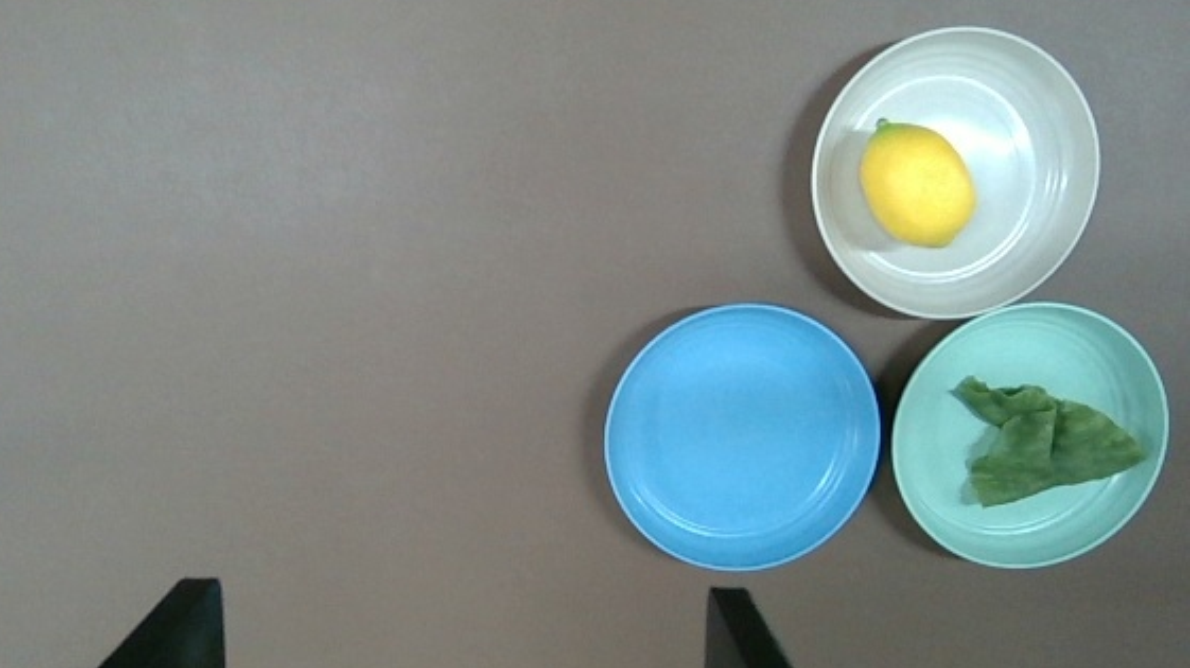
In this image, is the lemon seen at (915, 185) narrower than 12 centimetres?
Yep

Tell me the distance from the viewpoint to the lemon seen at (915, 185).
About 52.3 centimetres

